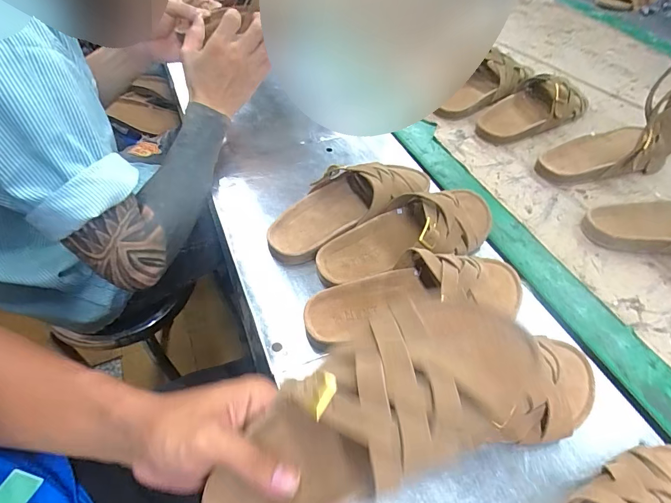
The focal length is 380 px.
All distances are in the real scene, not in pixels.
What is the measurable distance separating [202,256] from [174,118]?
670 mm

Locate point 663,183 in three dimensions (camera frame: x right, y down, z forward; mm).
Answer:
(493, -103, 570)

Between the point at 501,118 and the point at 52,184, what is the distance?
24.98 inches

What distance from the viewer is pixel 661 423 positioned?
35.0cm

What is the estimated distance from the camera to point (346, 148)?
59.0 centimetres

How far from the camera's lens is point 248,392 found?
288 mm

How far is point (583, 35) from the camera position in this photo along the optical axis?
869 millimetres

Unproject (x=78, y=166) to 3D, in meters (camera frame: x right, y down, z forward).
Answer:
(-0.253, -0.084, 0.373)

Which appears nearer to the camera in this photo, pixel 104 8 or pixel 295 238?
pixel 295 238

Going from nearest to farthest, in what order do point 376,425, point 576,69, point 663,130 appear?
point 376,425, point 663,130, point 576,69

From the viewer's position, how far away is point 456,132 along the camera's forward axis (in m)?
0.633

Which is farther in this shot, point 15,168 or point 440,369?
point 15,168

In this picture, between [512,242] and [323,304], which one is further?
[512,242]

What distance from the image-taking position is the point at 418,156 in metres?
0.588

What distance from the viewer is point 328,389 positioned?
0.221 m

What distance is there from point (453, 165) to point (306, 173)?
0.222 m

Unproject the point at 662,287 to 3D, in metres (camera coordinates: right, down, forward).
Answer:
(0.388, 0.043, 0.450)

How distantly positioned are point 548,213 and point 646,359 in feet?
0.691

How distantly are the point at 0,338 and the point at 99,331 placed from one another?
37.2 cm

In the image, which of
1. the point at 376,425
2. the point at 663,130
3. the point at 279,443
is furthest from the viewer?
the point at 663,130

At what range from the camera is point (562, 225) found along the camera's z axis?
1.666 ft

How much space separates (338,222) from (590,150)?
0.440 metres

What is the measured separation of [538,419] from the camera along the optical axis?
1.038 feet
